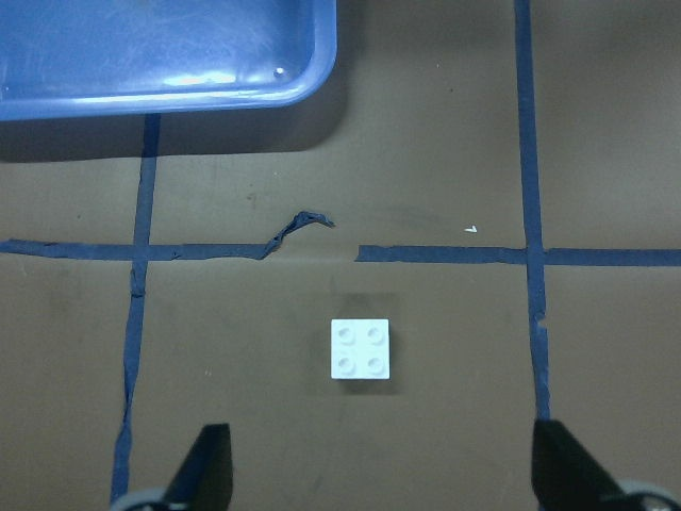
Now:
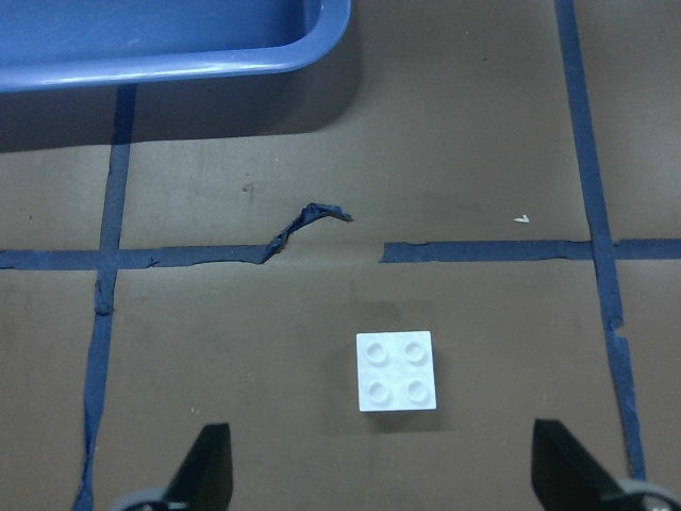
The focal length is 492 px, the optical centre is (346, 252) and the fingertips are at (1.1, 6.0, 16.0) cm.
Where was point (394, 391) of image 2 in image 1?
[358, 364]
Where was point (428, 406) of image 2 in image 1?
[382, 376]
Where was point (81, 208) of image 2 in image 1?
[118, 210]
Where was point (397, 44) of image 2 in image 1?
[378, 75]
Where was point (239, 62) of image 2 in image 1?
[246, 98]
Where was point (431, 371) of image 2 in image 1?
[387, 350]
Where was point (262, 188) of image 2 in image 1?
[263, 198]
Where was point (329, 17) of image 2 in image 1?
[319, 59]
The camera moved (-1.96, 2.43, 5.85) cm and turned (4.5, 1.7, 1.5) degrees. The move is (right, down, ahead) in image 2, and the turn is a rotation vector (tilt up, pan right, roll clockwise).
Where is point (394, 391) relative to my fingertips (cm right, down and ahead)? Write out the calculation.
In image 1: (358, 364)
Lens distortion: small
Corrected for the turn = (358, 364) rotated by (-4.5, -1.7, -1.5) degrees = (347, 405)
Shift in x = 347 - 394 = -47 px
Pixels from centre = 347 - 346 = 1 px
Depth = (focal length * move right - pixels from centre * move ahead) / shift = (492 * (-1.96) - 1 * 5.85) / (-47) = (-964.32 - 5.85) / (-47) = -970.17 / (-47) = 20.6 cm
Right of the camera = (x - centre x) * depth / focal length = (394 - 346) * 20.6 / 492 = 2.0 cm
Down from the camera = (y - centre y) * depth / focal length = (391 - 252) * 20.6 / 492 = 5.8 cm
From the fingertips = (right, down, depth) - fingertips = (2.0, 5.8, 20.6) - (1.1, 6.0, 16.0) = (0.9, -0.2, 4.6) cm
Between the fingers? no
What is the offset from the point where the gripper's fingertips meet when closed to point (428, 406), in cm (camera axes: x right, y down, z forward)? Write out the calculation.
In image 1: (382, 376)
Lens distortion: small
Corrected for the turn = (382, 376) rotated by (-4.5, -1.7, -1.5) degrees = (372, 417)
Shift in x = 372 - 428 = -56 px
Pixels from centre = 372 - 346 = 26 px
Depth = (focal length * move right - pixels from centre * move ahead) / shift = (492 * (-1.96) - 26 * 5.85) / (-56) = (-964.32 - 152.1) / (-56) = -1116.42 / (-56) = 19.9 cm
Right of the camera = (x - centre x) * depth / focal length = (428 - 346) * 19.9 / 492 = 3.3 cm
Down from the camera = (y - centre y) * depth / focal length = (406 - 252) * 19.9 / 492 = 6.2 cm
From the fingertips = (right, down, depth) - fingertips = (3.3, 6.2, 19.9) - (1.1, 6.0, 16.0) = (2.2, 0.2, 3.9) cm
Between the fingers? no
